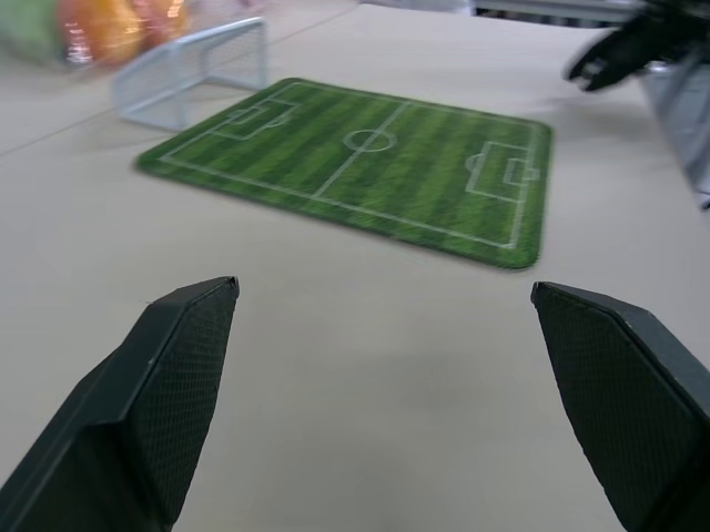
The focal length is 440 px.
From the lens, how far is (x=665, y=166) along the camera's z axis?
0.941 ft

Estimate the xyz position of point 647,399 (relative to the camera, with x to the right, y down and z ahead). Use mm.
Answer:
(43, 19, 63)

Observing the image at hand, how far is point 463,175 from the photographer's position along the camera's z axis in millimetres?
259

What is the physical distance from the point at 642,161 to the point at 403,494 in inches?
11.49

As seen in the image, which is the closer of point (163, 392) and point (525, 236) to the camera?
point (163, 392)

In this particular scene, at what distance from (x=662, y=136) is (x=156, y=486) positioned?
1.311ft

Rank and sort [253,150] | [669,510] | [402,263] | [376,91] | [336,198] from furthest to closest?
1. [376,91]
2. [253,150]
3. [336,198]
4. [402,263]
5. [669,510]

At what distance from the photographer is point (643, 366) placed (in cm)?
6.4

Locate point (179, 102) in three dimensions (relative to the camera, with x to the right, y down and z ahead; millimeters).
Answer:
(-115, -110, 286)

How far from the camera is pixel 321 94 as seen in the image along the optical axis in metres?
0.364

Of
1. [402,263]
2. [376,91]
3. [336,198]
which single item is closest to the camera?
[402,263]

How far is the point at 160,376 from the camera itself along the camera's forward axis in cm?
6.3

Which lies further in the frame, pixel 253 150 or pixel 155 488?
pixel 253 150

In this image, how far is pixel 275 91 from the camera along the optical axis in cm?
36.4

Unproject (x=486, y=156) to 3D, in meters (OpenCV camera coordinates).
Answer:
(0.085, -0.072, 0.282)

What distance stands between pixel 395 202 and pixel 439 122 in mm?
128

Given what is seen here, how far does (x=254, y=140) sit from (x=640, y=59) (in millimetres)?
302

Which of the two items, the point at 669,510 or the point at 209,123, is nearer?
the point at 669,510

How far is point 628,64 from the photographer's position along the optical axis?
1.117 feet

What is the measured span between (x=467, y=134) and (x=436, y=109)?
54 millimetres

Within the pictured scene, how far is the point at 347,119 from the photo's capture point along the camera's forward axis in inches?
12.75

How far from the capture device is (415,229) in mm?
212

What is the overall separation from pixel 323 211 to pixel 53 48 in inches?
12.39
